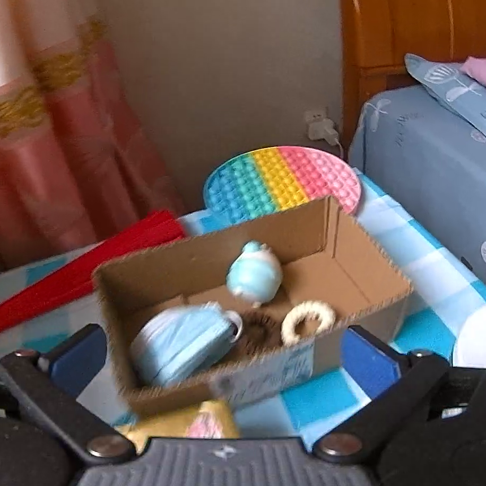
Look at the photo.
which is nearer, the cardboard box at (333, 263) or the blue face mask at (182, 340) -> The blue face mask.
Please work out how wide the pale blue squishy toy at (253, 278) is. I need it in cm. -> 4.5 centimeters.
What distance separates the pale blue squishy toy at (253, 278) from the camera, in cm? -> 33.3 centimeters.
